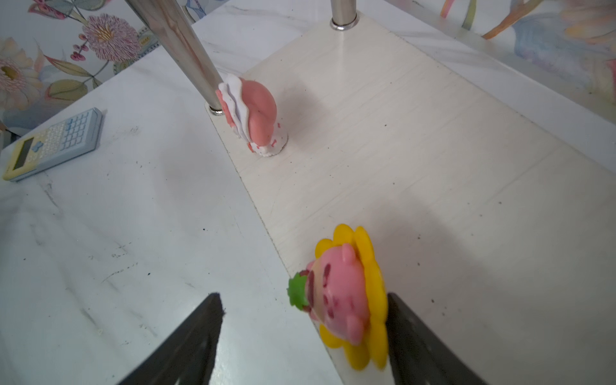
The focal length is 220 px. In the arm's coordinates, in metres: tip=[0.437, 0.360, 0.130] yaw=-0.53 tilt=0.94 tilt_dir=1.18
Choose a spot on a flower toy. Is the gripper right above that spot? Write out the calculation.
Flower toy: pixel (346, 293)
Spot straight below the gripper: (305, 306)
Gap right in the picture ≈ 0.020 m
Gap up in the picture ≈ 0.006 m
Picture right, in the arm's axes = (cos(yaw), sin(yaw)) = (cos(-0.53), sin(-0.53)) = (0.863, -0.506)
Picture up, in the arm's axes = (-sin(yaw), cos(yaw)) = (0.506, 0.863)
Move = gap right × picture right + gap up × picture up = 0.020 × (0.863, -0.506) + 0.006 × (0.506, 0.863) = (0.020, -0.005) m
New position = tip + move = (0.437, 0.360) + (0.020, -0.005) = (0.457, 0.355) m
Distance to move = √(0.020² + (-0.005)²) = 0.021 m
Lined up (within 0.02 m)? 0.021 ≥ 0.02, so no
